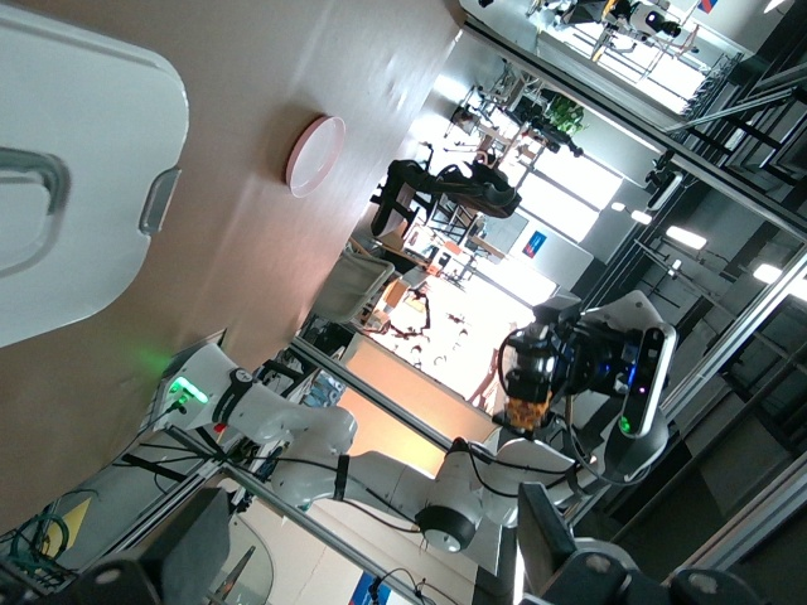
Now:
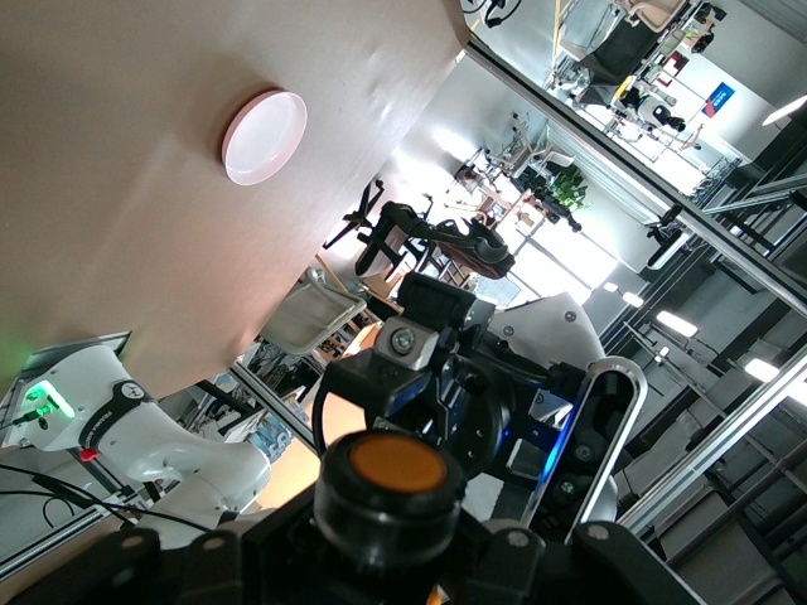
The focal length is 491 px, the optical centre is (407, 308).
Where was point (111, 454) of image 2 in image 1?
[240, 425]
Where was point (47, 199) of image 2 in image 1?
[181, 245]
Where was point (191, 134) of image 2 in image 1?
[266, 169]
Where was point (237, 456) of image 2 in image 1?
[334, 414]
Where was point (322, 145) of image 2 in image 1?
[354, 145]
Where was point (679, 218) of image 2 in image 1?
[672, 161]
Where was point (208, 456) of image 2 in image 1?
[313, 417]
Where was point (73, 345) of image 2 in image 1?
[193, 347]
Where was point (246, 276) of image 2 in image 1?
[302, 265]
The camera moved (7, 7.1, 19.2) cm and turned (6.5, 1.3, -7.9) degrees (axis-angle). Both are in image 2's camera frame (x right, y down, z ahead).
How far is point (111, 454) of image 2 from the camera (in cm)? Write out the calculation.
Match in image 1: (240, 425)
Lens distortion: small
With the camera's turn undone = (240, 425) rotated by (-6.5, -1.3, 7.9) degrees = (203, 461)
Disparity in x = 203 - 111 = 92 px
Pixels from centre = 203 - 407 = -204 px
Depth = (focal length · move right - pixels from centre · move ahead) / disparity = (491 · 7 - (-204) · 19.2) / 92 = (3437 - (-3916.8)) / 92 = 7353.8 / 92 = 79.9 cm
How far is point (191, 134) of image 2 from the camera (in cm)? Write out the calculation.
Match in image 1: (266, 169)
Lens distortion: small
With the camera's turn undone = (266, 169) rotated by (-6.5, -1.3, 7.9) degrees = (274, 208)
Disparity in x = 274 - 191 = 83 px
Pixels from centre = 274 - 407 = -133 px
Depth = (focal length · move right - pixels from centre · move ahead) / disparity = (491 · 7 - (-133) · 19.2) / 83 = (3437 - (-2553.6)) / 83 = 5990.6 / 83 = 72.2 cm
